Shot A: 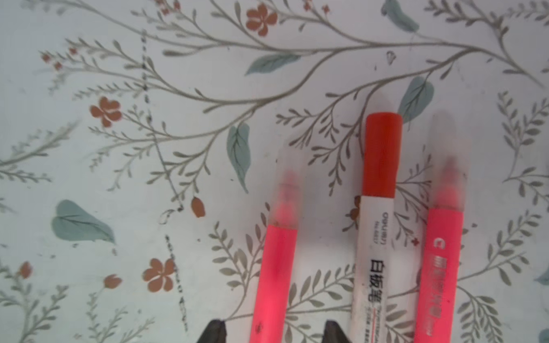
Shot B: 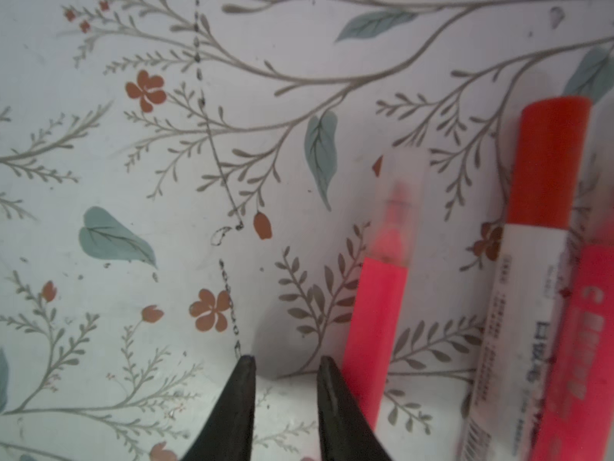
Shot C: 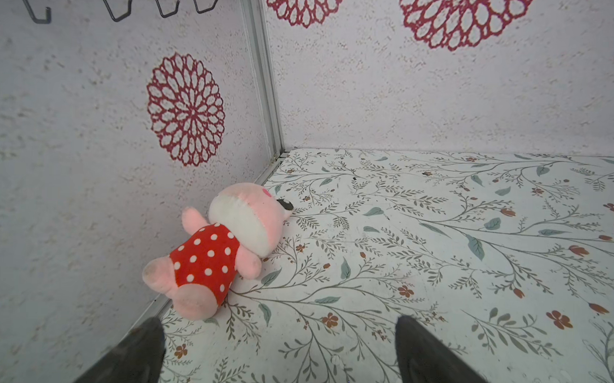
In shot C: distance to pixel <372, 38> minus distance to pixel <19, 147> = 0.288 metres
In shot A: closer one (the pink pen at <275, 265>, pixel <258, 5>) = The pink pen at <275, 265>
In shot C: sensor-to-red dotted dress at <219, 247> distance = 0.276 metres
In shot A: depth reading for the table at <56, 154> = 0.135 metres
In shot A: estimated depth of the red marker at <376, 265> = 0.125 metres
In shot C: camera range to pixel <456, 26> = 0.447 metres
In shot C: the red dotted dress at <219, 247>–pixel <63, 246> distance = 0.168 metres
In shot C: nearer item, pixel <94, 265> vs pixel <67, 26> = Pixel <67, 26>
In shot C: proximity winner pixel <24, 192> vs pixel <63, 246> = Pixel <24, 192>
